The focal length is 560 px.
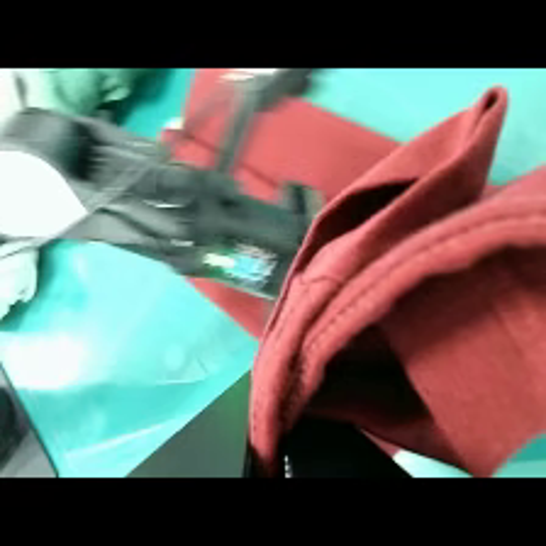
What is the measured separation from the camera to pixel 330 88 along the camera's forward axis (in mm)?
459

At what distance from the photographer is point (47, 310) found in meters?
0.68

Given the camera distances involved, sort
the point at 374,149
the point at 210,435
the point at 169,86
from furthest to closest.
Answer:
the point at 169,86 → the point at 374,149 → the point at 210,435

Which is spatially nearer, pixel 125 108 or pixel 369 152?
pixel 369 152

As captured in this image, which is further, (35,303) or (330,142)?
(35,303)

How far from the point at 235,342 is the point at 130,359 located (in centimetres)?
14.1

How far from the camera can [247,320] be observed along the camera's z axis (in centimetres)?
47.7

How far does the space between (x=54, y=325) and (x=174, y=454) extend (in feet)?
1.92

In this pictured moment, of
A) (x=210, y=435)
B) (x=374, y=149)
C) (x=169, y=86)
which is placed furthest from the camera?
(x=169, y=86)

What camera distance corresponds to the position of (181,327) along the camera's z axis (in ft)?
1.75

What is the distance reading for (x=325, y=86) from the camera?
462 millimetres

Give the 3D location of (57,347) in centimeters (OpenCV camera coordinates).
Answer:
(-21.1, 5.2, 65.5)

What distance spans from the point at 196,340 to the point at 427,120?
0.27m

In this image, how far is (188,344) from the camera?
52.4 cm

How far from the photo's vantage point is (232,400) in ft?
0.46

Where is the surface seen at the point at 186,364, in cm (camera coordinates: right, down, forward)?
(-4.7, 5.7, 52.3)

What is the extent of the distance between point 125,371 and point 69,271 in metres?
0.16

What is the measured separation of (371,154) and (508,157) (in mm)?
94

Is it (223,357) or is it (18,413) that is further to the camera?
(18,413)

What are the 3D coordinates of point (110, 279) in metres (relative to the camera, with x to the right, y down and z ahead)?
(-0.137, -0.026, 0.609)

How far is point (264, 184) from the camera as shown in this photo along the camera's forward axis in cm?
47.2

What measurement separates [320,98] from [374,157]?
8.2 cm

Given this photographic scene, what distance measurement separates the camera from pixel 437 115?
39.9cm
